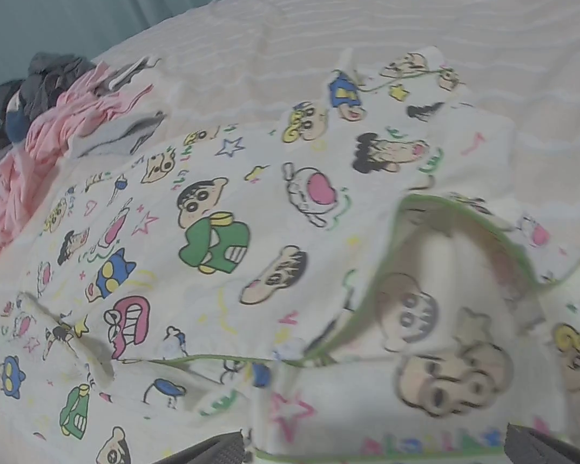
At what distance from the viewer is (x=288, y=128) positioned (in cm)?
26.5

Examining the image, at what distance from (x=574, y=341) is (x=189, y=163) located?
1.110 ft

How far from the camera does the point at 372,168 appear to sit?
0.714ft

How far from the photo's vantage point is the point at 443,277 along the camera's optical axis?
0.149 m

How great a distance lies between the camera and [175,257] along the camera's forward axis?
0.685 ft

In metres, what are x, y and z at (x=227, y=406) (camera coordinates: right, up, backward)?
(-0.035, -0.083, -0.123)

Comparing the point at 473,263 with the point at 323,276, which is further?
the point at 323,276

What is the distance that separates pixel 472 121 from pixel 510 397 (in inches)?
7.17

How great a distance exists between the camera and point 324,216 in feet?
0.673

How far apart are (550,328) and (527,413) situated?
7.0 centimetres

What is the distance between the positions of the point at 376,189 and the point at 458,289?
10.1cm

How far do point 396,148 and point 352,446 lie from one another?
21.6 centimetres

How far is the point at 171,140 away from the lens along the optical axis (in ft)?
1.006

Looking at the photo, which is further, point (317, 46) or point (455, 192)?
point (317, 46)

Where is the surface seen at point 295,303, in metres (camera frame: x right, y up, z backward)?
(0.003, -0.042, -0.163)

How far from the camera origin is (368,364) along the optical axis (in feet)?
0.403

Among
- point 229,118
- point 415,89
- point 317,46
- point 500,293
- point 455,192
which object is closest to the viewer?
point 500,293

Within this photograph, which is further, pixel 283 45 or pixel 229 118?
pixel 283 45

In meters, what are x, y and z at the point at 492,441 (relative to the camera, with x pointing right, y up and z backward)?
(0.076, -0.080, -0.069)

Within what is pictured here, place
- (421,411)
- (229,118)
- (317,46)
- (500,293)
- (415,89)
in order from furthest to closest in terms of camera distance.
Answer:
1. (317,46)
2. (229,118)
3. (415,89)
4. (500,293)
5. (421,411)

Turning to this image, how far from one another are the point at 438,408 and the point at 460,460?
25mm

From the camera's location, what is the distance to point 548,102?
20.1 cm

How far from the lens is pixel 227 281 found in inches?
7.78
